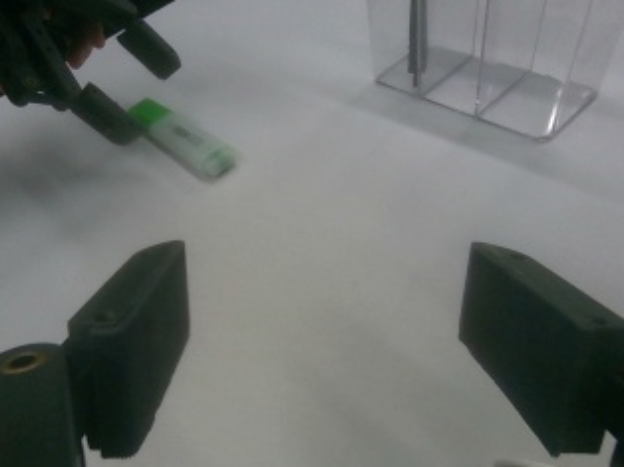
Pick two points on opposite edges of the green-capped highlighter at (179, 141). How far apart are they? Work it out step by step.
Real size ≈ 2.7 cm
Endpoints: (171, 154), (191, 122)
Size in the image = sqrt((191 - 171)^2 + (154 - 122)^2) = 38 px
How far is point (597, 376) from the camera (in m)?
0.068
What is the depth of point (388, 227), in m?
0.223
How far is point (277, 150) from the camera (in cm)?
28.4
